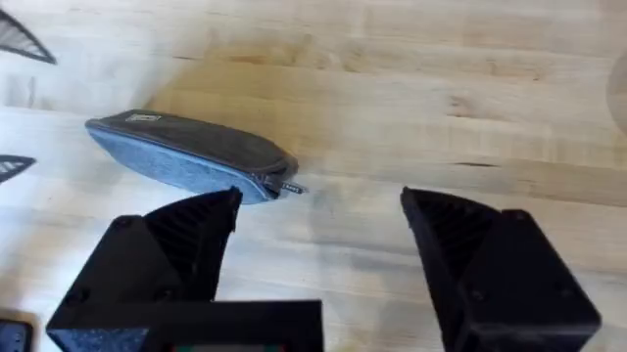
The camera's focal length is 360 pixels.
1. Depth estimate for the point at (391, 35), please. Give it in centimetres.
46.9 cm
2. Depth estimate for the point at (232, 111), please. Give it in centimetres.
48.0 cm
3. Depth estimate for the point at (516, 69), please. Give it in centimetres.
45.1 cm
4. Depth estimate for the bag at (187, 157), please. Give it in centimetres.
38.4 cm
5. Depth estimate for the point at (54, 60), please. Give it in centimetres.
51.5 cm
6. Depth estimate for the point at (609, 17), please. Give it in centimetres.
44.8 cm
